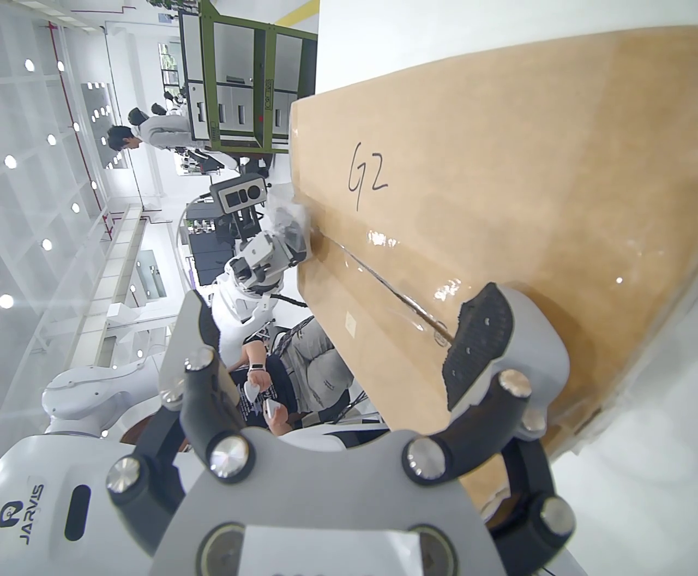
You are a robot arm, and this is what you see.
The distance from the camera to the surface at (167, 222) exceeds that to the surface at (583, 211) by 5.464 m.
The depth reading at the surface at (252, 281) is 0.312 m.
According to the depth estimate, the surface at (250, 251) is 0.303 m from the camera.
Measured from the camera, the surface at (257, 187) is 0.333 m away.
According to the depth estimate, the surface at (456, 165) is 0.110 m from the camera.
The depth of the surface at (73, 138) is 4.836 m.
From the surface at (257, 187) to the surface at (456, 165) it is 0.281 m.
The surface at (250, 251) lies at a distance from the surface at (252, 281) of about 0.036 m.
